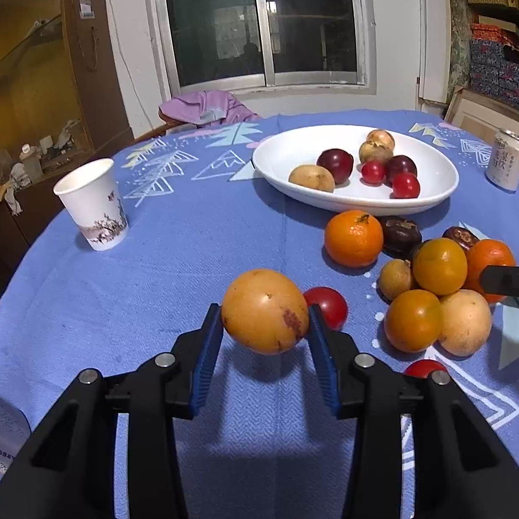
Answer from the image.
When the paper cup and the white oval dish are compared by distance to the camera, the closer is the paper cup.
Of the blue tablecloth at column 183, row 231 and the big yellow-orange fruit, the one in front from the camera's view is the big yellow-orange fruit.
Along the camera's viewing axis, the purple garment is 38.4 inches out.
